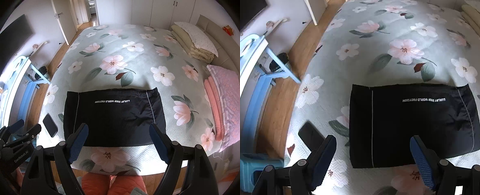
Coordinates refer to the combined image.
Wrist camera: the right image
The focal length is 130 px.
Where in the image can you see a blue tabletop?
(243, 62)

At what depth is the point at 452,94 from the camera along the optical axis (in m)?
0.433

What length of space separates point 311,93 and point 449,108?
0.642 meters

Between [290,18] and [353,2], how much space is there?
118.9cm

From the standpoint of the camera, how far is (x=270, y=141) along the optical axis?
111.2 cm

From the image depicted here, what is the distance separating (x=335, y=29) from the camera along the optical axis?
871mm

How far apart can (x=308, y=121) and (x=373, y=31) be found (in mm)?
697

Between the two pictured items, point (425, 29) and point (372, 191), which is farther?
point (425, 29)

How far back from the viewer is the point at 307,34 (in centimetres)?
193.8

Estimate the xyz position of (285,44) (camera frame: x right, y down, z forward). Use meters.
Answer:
(-1.226, -0.853, 1.636)

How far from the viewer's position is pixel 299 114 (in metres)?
0.582

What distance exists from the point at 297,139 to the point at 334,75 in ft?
1.225

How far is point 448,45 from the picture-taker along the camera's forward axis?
66.7 centimetres

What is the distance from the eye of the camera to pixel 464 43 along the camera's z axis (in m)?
0.670

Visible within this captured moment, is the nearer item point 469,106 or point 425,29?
point 469,106

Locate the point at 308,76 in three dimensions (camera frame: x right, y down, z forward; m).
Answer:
(-0.298, -0.119, 0.682)

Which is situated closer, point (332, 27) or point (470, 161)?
point (470, 161)

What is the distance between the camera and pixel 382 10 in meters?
0.951
